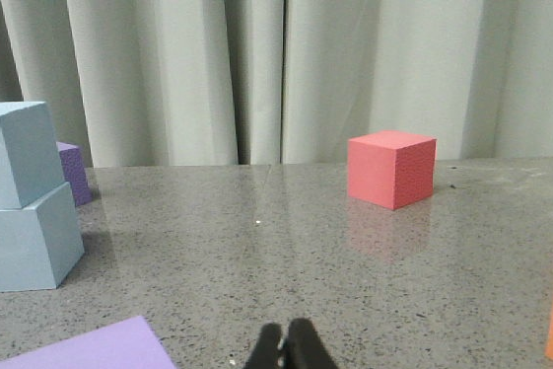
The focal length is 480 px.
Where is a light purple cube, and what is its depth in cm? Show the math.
Location: (68, 152)
Edges: (67, 144), (82, 204)
Span in the image = √((82 - 67)² + (204 - 144)²) = 62 px
Actual span ≈ 6.3 cm
Depth = focal length · actual span / span in the image = 480 · 6.3 / 62 = 48.8 cm
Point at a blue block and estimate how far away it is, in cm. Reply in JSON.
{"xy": [27, 249], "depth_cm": 33.5}
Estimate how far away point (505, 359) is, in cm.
25.7
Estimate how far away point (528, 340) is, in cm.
27.1
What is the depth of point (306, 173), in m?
0.590
